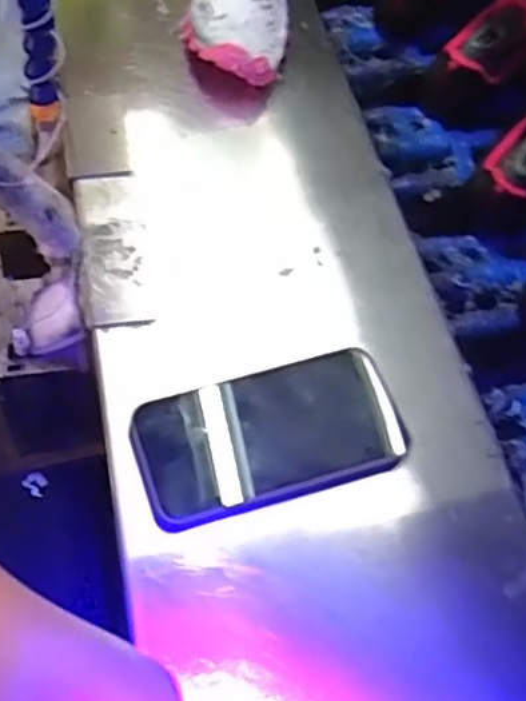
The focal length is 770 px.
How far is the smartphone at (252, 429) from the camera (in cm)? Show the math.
Edges: (141, 475), (392, 404)
Real span across the line of sight ~ 15.9 cm
Apparent span = sqrt((392 - 141)**2 + (475 - 404)**2) = 261 px
Depth = focal length * real span / apparent span = 770 * 15.9 / 261 = 46.9 cm
